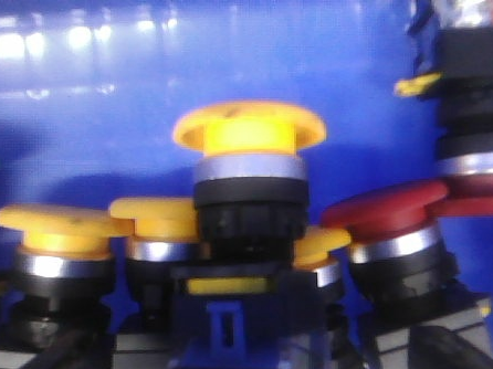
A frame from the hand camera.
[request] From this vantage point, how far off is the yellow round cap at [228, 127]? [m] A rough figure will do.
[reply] I'd say 0.13 meters.
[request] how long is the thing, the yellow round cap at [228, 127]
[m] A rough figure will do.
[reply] 0.04 meters.
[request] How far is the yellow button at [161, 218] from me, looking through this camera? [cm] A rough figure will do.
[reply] Estimated at 15 centimeters.
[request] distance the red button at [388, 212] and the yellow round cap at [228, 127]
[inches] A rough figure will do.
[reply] They're about 2 inches apart.
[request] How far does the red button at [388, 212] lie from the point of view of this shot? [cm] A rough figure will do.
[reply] Roughly 15 centimeters from the viewpoint.
